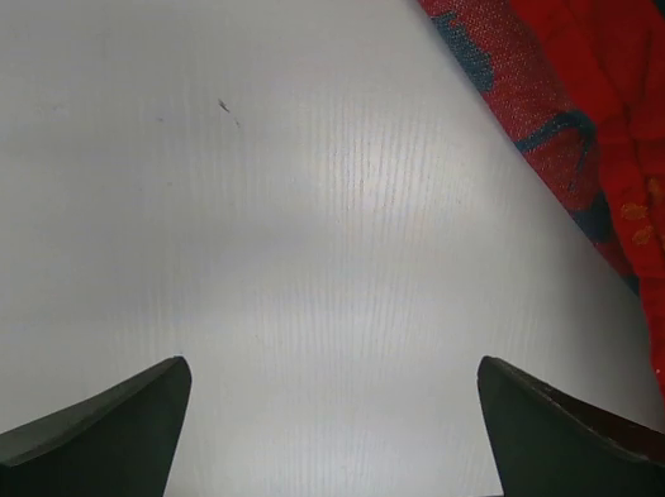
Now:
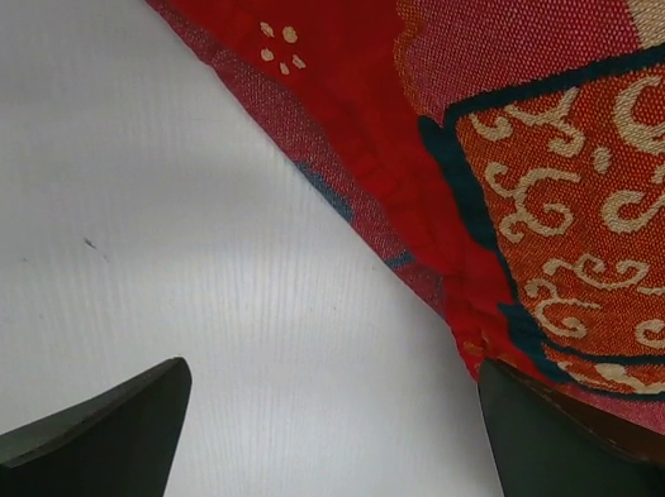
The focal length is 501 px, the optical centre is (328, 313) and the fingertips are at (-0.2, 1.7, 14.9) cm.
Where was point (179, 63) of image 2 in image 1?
out of view
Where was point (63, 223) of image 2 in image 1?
[201, 81]
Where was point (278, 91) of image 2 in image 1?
out of view
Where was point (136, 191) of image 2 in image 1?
[273, 50]
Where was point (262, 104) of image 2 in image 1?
out of view
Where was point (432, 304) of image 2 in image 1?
[567, 196]
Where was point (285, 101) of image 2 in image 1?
out of view
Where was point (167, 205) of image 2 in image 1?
[302, 68]
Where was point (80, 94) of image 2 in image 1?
out of view
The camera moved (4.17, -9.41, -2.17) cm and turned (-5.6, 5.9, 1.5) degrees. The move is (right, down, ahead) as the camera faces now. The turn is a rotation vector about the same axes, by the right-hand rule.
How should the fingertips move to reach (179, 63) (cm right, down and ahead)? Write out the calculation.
In image 1: out of view, so can't triangulate
Estimated depth ≈ 23.6 cm
Right of the camera = (x - centre x) * depth / focal length = (179 - 328) * 23.6 / 501 = -7.0 cm
Down from the camera = (y - centre y) * depth / focal length = (63 - 313) * 23.6 / 501 = -11.8 cm
From the fingertips = (right, down, depth) - fingertips = (-7.0, -11.8, 23.6) - (-0.2, 1.7, 14.9) = (-6.8, -13.5, 8.7) cm
Is that point where the fingertips would close? no
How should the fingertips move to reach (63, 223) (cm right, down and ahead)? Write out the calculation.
In image 1: (201, 81)
Lens distortion: small
With the camera's turn undone = (201, 81) rotated by (5.6, -5.9, -1.5) degrees = (129, 14)
Shift in y = 14 - 223 = -209 px
Pixels from centre = 14 - 313 = -299 px
Depth = (focal length * move down - pixels from centre * move ahead) / shift = (501 * (-9.41) - (-299) * (-2.17)) / (-209) = (-4714.41 - 648.83) / (-209) = -5363.24 / (-209) = 25.7 cm
Right of the camera = (x - centre x) * depth / focal length = (63 - 328) * 25.7 / 501 = -13.6 cm
Down from the camera = (y - centre y) * depth / focal length = (223 - 313) * 25.7 / 501 = -4.6 cm
From the fingertips = (right, down, depth) - fingertips = (-13.6, -4.6, 25.7) - (-0.2, 1.7, 14.9) = (-13.4, -6.3, 10.8) cm
Is that point where the fingertips would close? no
